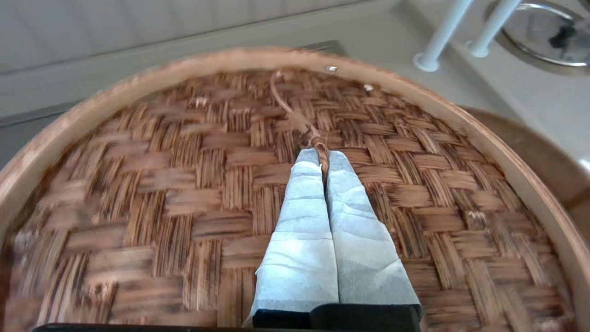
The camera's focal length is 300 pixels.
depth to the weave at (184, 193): 156 millimetres
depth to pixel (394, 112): 212 millimetres
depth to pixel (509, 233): 157 millimetres
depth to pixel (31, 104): 545 millimetres
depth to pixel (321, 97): 214 millimetres
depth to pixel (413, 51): 686 millimetres
